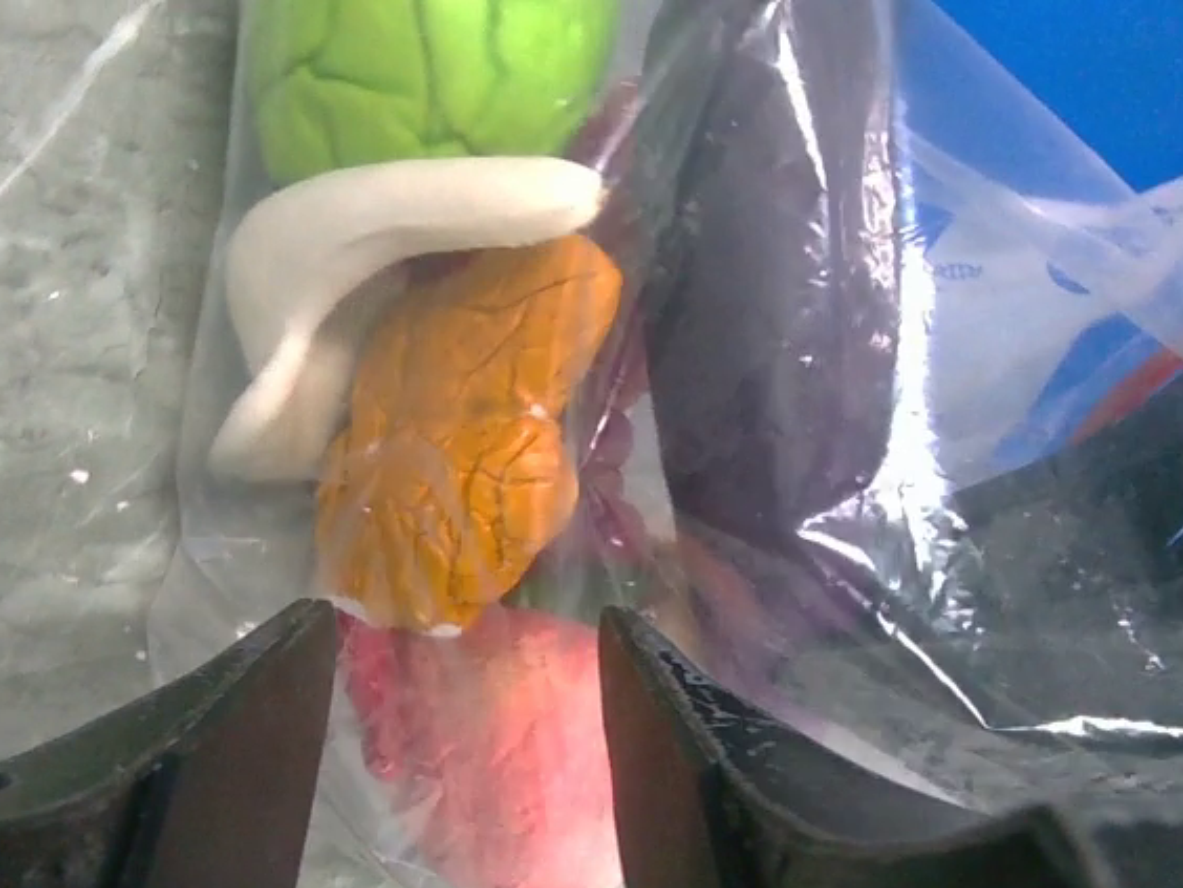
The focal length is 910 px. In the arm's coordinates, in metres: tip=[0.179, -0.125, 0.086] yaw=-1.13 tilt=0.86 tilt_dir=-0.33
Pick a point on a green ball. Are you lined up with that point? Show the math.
Green ball: pixel (382, 78)
Where the gripper would land if lowered straight down: (249, 496)
Error right in the image ≈ -0.003 m
Error up in the image ≈ 0.082 m
Image right, in the arm's axes = (cos(yaw), sin(yaw)) = (cos(-1.13), sin(-1.13)) = (0.427, -0.904)
Image up, in the arm's axes = (-sin(yaw), cos(yaw)) = (0.904, 0.427)
Move = error right × image right + error up × image up = -0.003 × (0.427, -0.904) + 0.082 × (0.904, 0.427) = (0.073, 0.038) m
Target = tip + move = (0.179, -0.125) + (0.073, 0.038) = (0.252, -0.087) m
Distance to move = √(0.073² + 0.038²) = 0.082 m
Lined up (within 0.02 m)? 0.082 ≥ 0.02, so no
